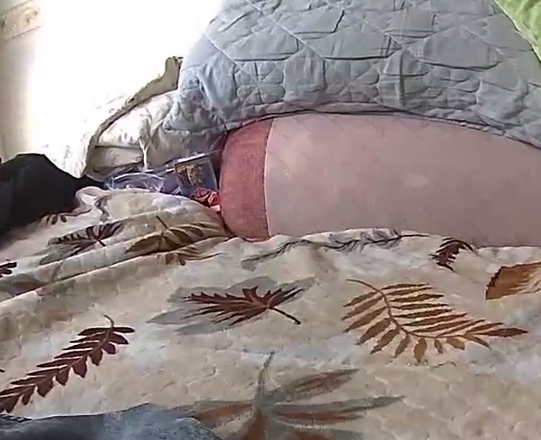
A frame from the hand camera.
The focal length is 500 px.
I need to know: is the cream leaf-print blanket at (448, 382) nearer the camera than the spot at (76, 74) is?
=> Yes.
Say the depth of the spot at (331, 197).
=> Looks like 70.3 centimeters.
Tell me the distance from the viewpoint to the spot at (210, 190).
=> 80.5 centimeters from the camera.
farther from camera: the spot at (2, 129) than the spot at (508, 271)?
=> Yes.
